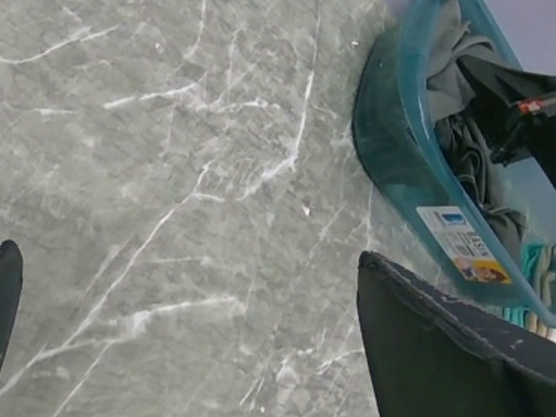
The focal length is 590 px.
Question: What's the distance from my viewpoint to the tub near 390,145? Answer in centimetres.
Answer: Around 51.8 centimeters

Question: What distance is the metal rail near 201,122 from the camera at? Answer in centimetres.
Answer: No metal rail visible

